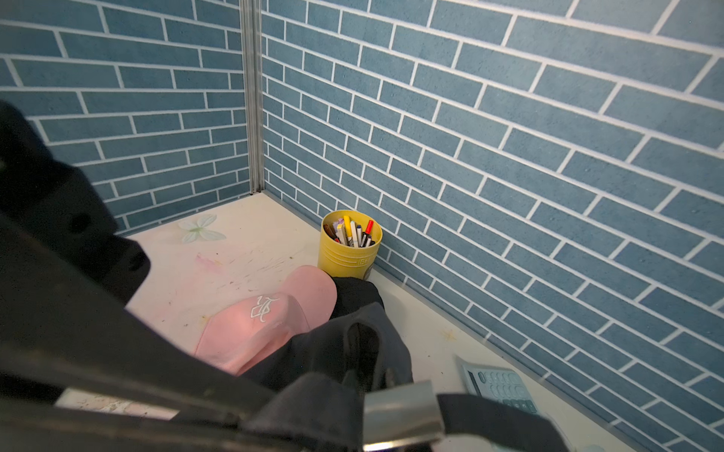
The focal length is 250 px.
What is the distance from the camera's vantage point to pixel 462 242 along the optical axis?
528mm

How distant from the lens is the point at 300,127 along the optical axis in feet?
2.197

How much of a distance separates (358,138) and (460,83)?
23.5 centimetres

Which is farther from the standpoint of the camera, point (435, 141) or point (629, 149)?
point (435, 141)

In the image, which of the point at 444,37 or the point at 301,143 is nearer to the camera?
the point at 444,37

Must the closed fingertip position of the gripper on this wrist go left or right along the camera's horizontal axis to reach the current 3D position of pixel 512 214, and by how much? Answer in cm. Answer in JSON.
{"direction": "right", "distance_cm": 26.4}

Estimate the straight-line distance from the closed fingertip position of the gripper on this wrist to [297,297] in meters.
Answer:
0.343

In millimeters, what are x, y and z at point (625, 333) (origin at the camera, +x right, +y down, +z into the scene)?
(431, 152, 420)

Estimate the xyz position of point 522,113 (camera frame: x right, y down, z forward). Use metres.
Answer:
(0.245, -0.176, 0.397)

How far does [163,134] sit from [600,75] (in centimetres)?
81.8

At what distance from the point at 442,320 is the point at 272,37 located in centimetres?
74.5

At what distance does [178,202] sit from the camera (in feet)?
2.236

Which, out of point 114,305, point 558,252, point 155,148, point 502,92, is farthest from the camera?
point 155,148

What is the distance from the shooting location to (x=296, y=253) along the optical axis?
0.638 meters

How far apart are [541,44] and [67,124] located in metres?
0.798

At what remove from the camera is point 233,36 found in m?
0.614

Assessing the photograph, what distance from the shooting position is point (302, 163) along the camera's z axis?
708 mm

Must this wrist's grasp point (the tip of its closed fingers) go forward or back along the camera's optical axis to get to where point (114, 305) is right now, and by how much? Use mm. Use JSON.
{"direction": "back", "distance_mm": 44}

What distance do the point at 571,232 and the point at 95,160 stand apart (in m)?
0.898

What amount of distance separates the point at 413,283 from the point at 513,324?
224 mm

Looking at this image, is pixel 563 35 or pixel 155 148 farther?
pixel 155 148

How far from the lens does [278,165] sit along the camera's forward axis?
0.771 m

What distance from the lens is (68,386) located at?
43 millimetres

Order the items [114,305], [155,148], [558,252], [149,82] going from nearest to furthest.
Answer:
[114,305] → [558,252] → [149,82] → [155,148]

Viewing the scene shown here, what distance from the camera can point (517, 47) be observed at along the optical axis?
0.373m

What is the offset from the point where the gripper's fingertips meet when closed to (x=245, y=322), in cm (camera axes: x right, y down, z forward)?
(-18.3, 7.4, 28.9)

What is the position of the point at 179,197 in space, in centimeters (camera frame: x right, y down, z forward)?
(-49.6, -9.1, 67.6)
